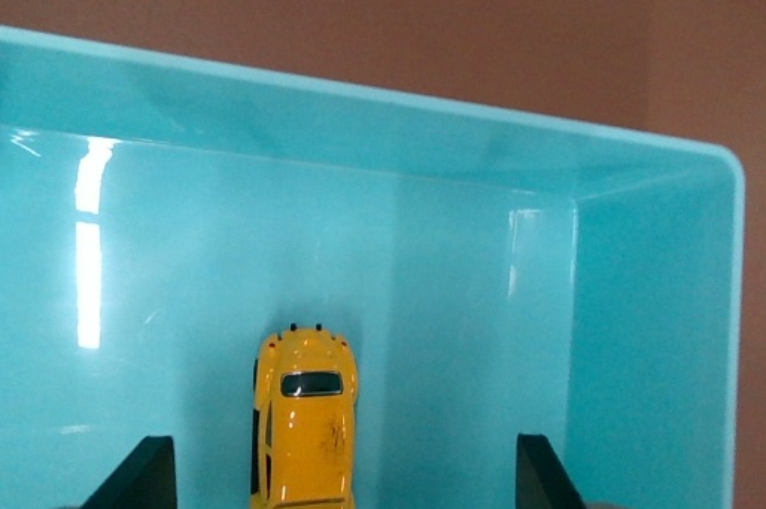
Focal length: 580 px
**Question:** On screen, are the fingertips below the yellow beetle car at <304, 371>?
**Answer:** Yes.

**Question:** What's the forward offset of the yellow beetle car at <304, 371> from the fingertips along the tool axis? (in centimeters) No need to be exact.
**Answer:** Ignoring sideways offset, the yellow beetle car at <304, 371> is ahead of the fingertips along the gripper's pointing direction by 8 centimeters.

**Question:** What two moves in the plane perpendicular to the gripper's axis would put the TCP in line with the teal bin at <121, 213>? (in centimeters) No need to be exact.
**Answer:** The alignment correction needed for the teal bin at <121, 213> in the gripper's frame is 11 centimeters to the left and 6 centimeters up.

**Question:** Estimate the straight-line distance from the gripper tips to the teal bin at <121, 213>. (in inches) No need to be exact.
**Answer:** Right now, the teal bin at <121, 213> is 6 inches from the gripper tips.

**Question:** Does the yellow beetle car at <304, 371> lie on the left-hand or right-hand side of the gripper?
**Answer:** Measured against the claw, the yellow beetle car at <304, 371> lies left.

